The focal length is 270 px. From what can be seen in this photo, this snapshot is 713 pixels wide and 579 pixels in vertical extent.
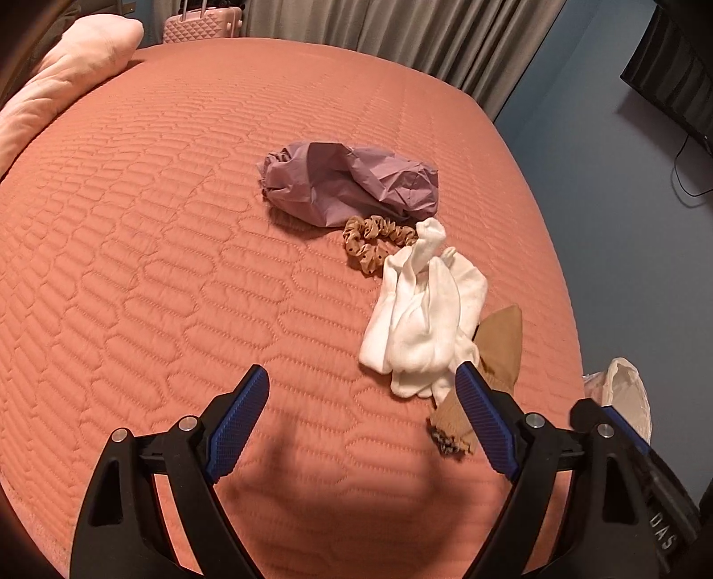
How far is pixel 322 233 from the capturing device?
0.786 feet

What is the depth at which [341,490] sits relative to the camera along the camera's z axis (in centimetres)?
14.3

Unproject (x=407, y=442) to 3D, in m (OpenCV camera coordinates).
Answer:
(0.032, 0.106, 0.170)

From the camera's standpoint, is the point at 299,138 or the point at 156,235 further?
the point at 299,138

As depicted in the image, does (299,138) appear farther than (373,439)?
Yes

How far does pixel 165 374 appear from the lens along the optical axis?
14.6cm

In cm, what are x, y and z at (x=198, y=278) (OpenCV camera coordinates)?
(-12.9, -1.0, 18.7)

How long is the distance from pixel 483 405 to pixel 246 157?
32.4cm

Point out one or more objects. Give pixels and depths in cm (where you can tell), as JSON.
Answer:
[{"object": "crumpled purple paper", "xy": [348, 183], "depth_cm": 22.8}, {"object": "tan sock", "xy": [495, 352], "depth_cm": 16.6}, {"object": "tan dotted scrunchie", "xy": [374, 243]}, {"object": "pink quilt", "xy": [156, 223], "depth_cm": 19.8}, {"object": "pink pillow", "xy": [58, 89]}]

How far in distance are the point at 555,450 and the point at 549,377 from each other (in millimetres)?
237

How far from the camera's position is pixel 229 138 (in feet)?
0.929

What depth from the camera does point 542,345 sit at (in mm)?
253

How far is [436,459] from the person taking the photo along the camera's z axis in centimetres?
16.7

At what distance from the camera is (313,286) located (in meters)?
0.211

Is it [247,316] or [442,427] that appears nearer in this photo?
[442,427]

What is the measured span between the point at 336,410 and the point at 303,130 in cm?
34.8

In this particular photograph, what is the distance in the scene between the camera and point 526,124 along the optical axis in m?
1.177

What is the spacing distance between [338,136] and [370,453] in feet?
1.228
